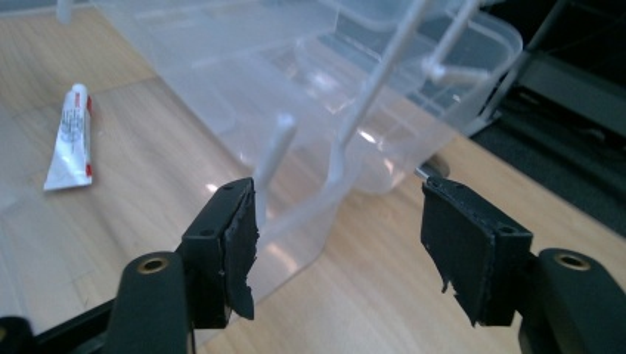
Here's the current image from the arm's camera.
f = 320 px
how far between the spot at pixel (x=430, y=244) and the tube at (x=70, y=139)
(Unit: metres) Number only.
0.324
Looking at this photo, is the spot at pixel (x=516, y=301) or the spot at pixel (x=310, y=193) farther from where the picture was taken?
spot at pixel (x=310, y=193)
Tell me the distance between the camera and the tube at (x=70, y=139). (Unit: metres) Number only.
0.289
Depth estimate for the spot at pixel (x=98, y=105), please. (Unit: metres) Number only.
0.348
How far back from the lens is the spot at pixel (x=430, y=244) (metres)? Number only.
0.096
